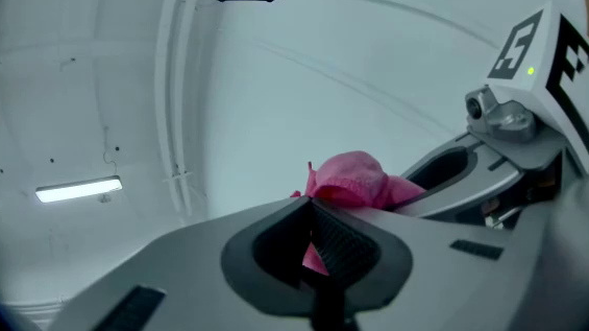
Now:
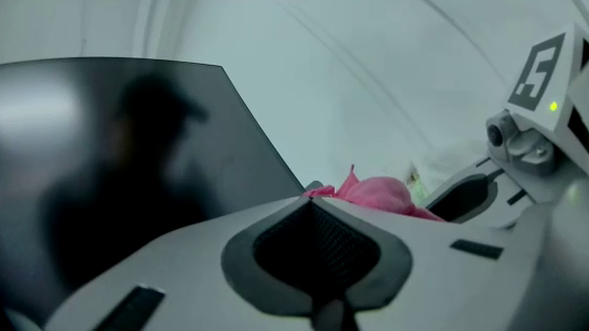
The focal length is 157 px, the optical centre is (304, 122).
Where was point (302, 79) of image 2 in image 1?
[359, 139]
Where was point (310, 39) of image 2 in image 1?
[355, 96]
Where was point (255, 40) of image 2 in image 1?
[291, 106]
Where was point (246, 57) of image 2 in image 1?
[285, 125]
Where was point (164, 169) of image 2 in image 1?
moved
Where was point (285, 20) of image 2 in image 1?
[319, 81]
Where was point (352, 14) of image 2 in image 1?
[394, 61]
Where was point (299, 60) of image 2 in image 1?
[350, 120]
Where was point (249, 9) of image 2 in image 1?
[273, 76]
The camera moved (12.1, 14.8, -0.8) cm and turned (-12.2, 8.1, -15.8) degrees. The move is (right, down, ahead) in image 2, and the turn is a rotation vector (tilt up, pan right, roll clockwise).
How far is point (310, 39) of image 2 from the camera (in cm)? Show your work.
In image 1: (355, 96)
Lens distortion: too large to triangulate
Depth ≈ 55.0 cm
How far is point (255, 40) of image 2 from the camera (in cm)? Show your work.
In image 1: (291, 106)
Lens distortion: too large to triangulate
Depth ≈ 71.1 cm
